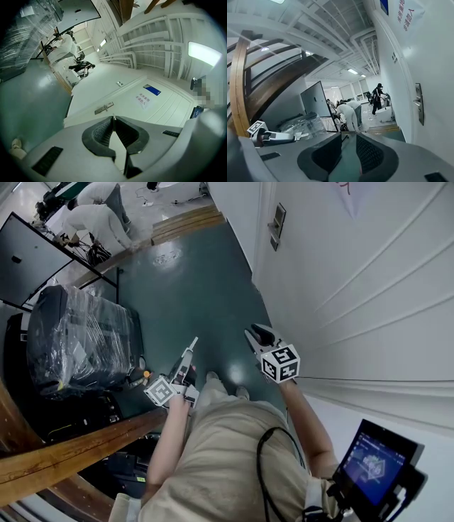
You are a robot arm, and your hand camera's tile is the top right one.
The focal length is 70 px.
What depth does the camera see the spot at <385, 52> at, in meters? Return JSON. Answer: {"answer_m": 1.113}
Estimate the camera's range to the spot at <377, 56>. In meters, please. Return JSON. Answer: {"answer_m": 2.421}
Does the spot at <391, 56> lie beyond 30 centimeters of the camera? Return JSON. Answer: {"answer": true}
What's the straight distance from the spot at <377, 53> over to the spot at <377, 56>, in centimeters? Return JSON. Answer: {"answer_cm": 20.0}
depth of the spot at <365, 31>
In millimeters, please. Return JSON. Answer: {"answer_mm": 1100}
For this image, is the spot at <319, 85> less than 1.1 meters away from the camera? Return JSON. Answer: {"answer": false}
